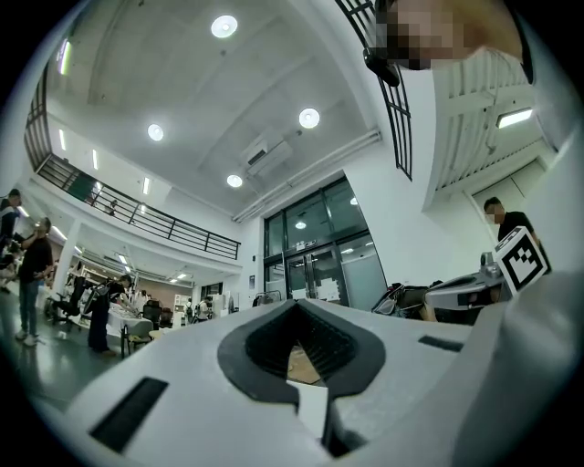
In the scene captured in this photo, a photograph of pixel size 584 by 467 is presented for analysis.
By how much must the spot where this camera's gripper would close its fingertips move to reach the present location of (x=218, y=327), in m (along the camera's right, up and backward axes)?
(-0.048, 0.001, 0.050)

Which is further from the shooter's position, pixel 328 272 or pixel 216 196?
pixel 216 196

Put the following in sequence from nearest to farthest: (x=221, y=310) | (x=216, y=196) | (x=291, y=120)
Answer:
1. (x=291, y=120)
2. (x=221, y=310)
3. (x=216, y=196)

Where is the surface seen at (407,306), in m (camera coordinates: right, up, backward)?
(1.217, -0.821, -1.117)

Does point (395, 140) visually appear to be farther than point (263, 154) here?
No

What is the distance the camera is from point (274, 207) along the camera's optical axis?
16.457 ft

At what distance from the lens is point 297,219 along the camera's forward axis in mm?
4742

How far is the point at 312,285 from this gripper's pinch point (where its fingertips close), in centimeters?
379.7

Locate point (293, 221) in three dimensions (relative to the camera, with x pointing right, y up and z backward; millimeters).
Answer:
(-14, 328, -4807)

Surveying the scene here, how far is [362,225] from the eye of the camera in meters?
3.301

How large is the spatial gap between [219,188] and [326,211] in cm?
395.8

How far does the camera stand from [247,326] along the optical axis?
0.214ft

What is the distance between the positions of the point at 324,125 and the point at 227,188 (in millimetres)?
3951

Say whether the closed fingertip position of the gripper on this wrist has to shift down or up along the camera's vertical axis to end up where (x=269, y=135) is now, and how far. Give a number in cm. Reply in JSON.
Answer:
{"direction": "up", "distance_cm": 278.4}

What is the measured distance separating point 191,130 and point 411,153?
17.927ft

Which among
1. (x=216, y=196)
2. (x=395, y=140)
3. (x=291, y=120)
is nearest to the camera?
(x=395, y=140)

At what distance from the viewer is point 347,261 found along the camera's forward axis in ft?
10.864

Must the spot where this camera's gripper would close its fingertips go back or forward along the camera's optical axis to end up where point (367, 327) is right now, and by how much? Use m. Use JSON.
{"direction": "back", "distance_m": 0.050}

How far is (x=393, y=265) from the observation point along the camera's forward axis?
7.949 ft

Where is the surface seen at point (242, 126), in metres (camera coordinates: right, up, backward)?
(-1.446, 2.935, -3.204)

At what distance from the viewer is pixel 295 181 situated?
4.429 m

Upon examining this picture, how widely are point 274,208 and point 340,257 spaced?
2.955m

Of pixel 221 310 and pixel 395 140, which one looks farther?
pixel 221 310

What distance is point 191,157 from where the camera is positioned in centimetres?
351.1

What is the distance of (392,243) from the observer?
256.3 cm

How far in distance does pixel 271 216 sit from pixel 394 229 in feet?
14.104

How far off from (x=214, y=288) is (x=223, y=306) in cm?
146.8
